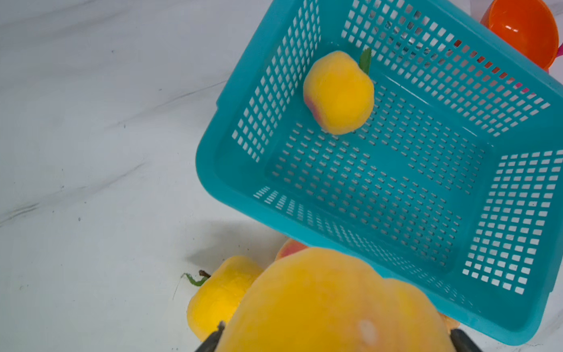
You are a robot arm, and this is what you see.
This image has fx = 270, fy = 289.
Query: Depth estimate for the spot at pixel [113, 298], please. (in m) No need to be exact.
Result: 0.31m, roughly.
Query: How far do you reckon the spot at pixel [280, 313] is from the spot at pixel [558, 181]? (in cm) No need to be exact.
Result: 35cm or so.
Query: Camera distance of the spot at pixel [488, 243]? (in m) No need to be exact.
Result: Around 0.29m.
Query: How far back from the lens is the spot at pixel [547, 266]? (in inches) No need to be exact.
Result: That's 9in.
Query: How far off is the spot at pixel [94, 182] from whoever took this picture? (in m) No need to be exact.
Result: Somewhere near 0.32m.
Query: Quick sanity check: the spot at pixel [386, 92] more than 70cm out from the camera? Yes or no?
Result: No
